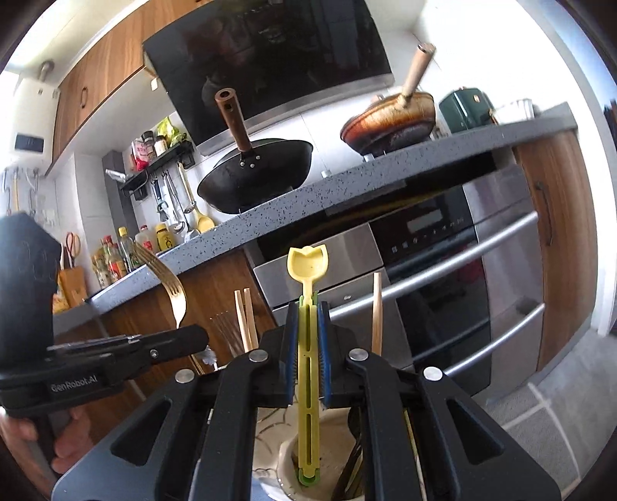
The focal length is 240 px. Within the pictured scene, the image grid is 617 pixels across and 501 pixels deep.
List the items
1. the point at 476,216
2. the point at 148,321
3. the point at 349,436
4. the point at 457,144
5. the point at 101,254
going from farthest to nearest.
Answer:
the point at 101,254 > the point at 148,321 > the point at 476,216 > the point at 457,144 > the point at 349,436

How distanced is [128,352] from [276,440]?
10.5 cm

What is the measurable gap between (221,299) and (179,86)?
0.845 metres

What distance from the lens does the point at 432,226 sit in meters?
0.355

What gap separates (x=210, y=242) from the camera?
351 millimetres

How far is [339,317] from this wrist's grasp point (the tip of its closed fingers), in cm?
22.1

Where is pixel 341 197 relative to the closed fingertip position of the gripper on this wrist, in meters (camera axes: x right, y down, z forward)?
(0.051, -0.115, 0.201)

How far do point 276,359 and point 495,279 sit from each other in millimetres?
473

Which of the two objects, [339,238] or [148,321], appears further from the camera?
[148,321]

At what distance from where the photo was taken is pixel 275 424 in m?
0.124

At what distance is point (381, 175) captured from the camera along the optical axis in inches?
12.69

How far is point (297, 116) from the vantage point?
0.881 meters

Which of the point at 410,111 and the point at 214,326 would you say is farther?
the point at 410,111

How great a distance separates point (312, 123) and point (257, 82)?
289mm

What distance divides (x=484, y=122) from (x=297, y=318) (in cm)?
101.5

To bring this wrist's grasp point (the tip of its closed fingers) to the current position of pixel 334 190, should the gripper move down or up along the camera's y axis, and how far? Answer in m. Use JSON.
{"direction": "up", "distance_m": 0.125}

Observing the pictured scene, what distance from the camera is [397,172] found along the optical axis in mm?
320

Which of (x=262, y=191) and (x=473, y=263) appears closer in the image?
(x=473, y=263)

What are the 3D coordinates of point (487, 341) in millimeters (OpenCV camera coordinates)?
(392, 192, 373)

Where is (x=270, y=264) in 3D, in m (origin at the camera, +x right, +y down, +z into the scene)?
(-0.055, 0.018, 0.378)

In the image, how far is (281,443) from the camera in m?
0.117

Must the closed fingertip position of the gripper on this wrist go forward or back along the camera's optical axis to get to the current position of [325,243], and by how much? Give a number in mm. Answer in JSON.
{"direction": "forward", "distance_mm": 240}

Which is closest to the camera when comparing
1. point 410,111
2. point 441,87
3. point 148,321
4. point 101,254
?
point 148,321

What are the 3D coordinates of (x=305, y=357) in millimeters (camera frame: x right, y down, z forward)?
(0, 47, 100)

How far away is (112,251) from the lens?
713 mm

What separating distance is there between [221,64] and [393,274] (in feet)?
2.990

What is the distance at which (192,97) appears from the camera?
0.705 meters
